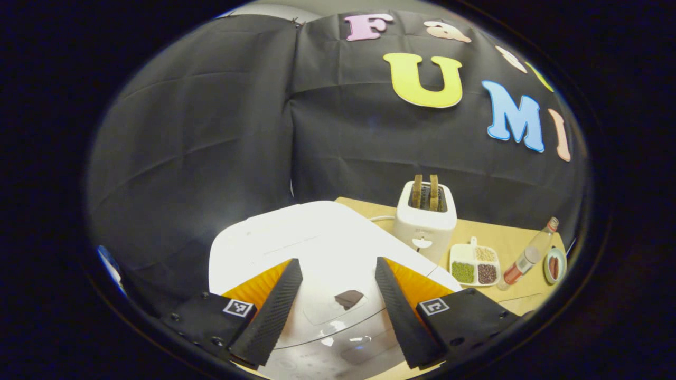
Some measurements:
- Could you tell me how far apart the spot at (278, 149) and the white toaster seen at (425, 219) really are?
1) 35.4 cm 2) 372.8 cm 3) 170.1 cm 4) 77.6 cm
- 4)
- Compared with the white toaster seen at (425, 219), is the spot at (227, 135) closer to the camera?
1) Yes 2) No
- 2)
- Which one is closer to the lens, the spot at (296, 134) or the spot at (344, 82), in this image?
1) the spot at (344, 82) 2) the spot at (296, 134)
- 1)
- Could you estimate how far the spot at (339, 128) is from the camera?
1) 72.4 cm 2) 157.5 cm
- 1)
